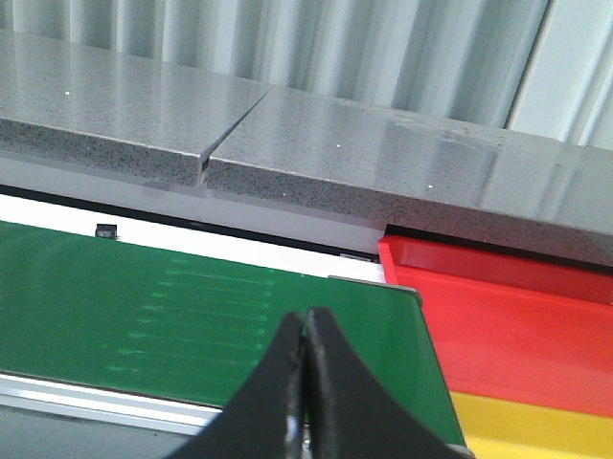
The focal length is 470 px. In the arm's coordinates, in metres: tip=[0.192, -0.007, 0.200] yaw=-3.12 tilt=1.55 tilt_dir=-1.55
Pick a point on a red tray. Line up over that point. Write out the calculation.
Red tray: at (520, 327)
Where the gripper would land: below the picture
Offset right in the picture ≈ 0.246 m
Offset up in the picture ≈ 0.322 m
Picture right, in the arm's axes = (cos(yaw), sin(yaw)) = (cos(-3.12), sin(-3.12)) = (-1.000, -0.022)
Picture up, in the arm's axes = (-sin(yaw), cos(yaw)) = (0.022, -1.000)
Move = offset right × picture right + offset up × picture up = 0.246 × (-1.000, -0.022) + 0.322 × (0.022, -1.000) = (-0.239, -0.327) m
New position = tip + move = (0.192, -0.007) + (-0.239, -0.327) = (-0.047, -0.334) m
Length of the move = √((-0.239)² + (-0.327)²) = 0.405 m
Lined up to begin with (within 0.02 m)? 0.405 ≥ 0.02, so no
